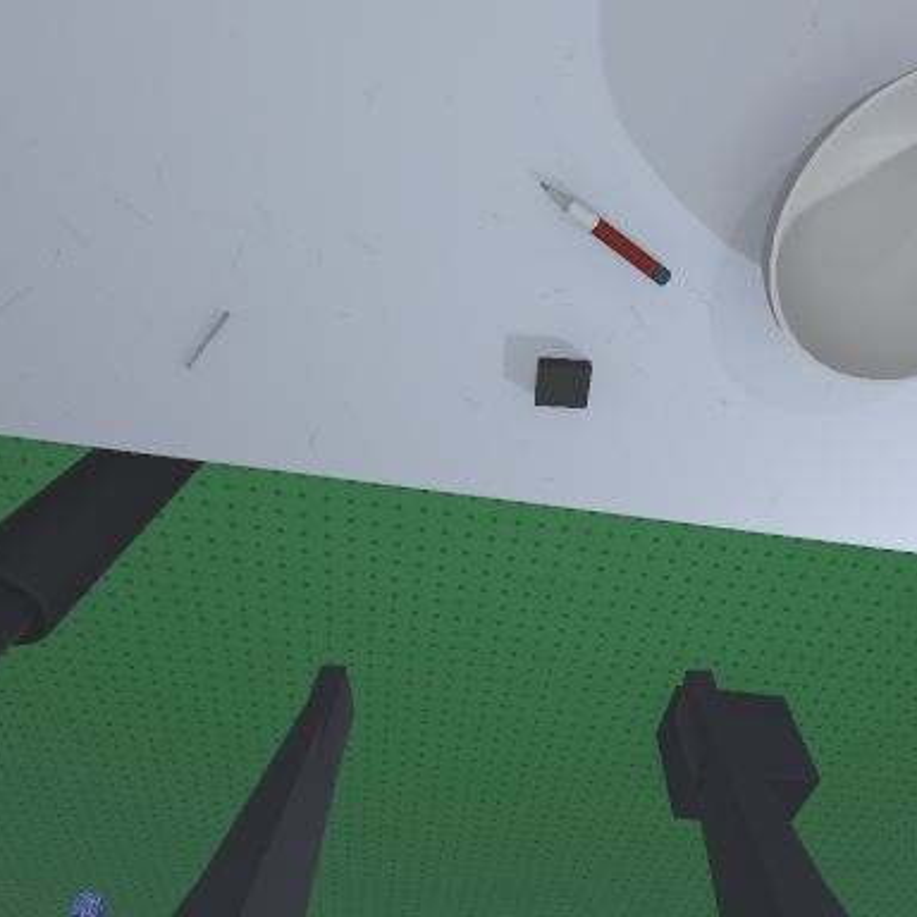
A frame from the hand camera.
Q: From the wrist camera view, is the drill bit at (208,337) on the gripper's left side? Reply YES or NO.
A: YES
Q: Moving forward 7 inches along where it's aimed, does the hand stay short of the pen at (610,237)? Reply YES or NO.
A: YES
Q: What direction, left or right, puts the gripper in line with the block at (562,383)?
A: right
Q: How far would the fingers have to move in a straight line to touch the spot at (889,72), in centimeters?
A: 35.6 centimeters
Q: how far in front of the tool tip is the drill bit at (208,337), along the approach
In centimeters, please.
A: 27.9 centimeters
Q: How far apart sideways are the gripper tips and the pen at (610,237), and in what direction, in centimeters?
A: right by 5.0 centimeters
